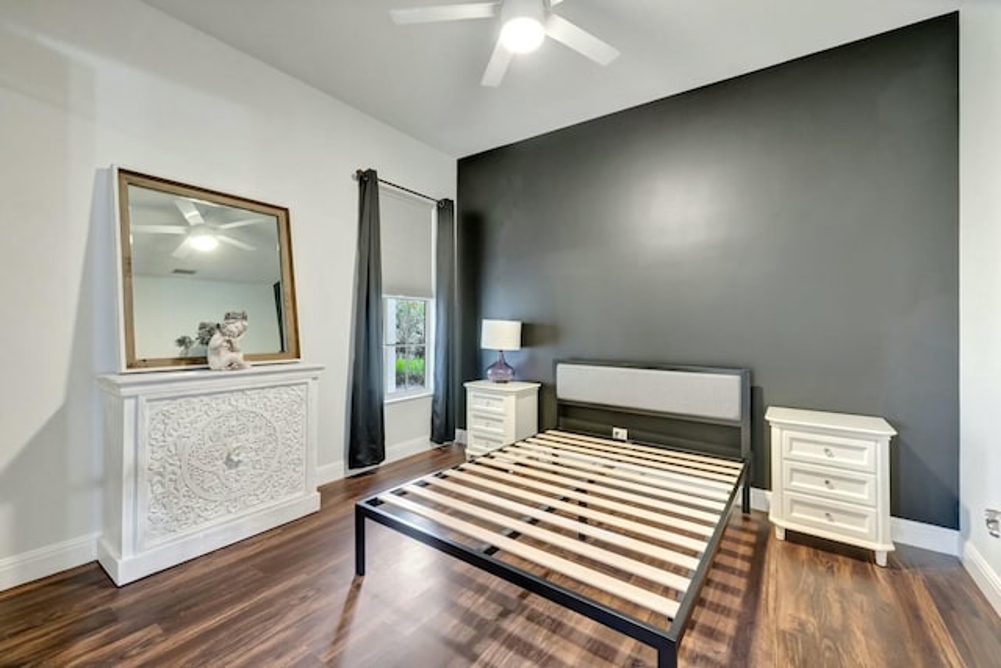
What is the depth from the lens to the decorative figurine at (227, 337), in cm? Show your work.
Opposite edges: (228, 312), (228, 370)
Physical size across the view ≈ 32.7 cm
Size in pixels = 370 - 312 = 58 px
Focal length ≈ 420 px
Distance from the camera = focal length × physical size / size in pixels = 420 × 32.7 / 58 = 236.8 cm
